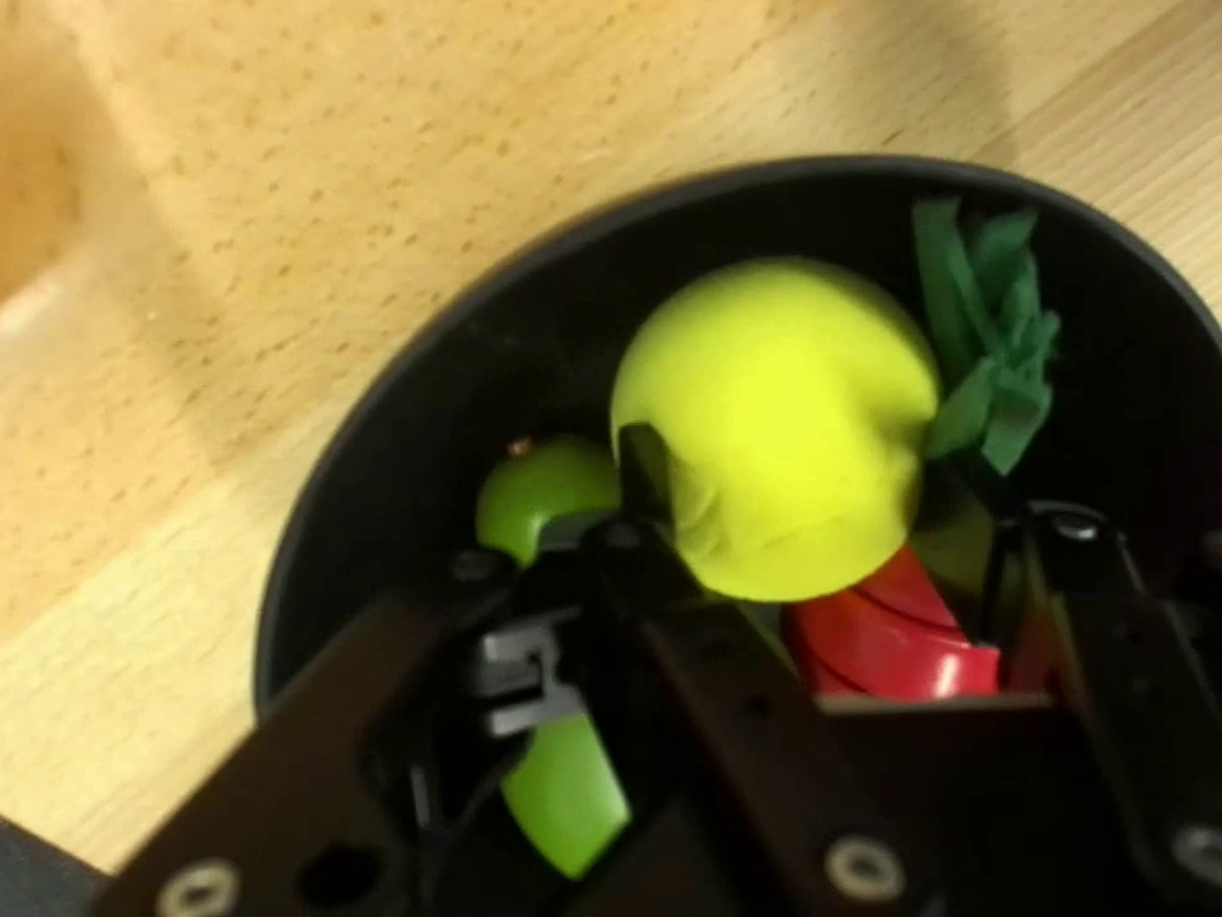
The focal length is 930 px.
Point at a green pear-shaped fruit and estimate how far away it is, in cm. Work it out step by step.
Location: (777, 377)
Edge pixels: (709, 275), (870, 572)
Apparent span = √((870 − 709)² + (572 − 275)²) = 338 px
Physical span ≈ 5.9 cm
Distance from the camera = focal length × physical span ÷ apparent span = 930 × 5.9 ÷ 338 = 16.2 cm
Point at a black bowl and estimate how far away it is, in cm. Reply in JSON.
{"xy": [1144, 450], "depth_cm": 16.4}
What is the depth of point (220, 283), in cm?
17.4
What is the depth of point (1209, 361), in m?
0.142
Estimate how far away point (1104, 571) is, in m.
0.118
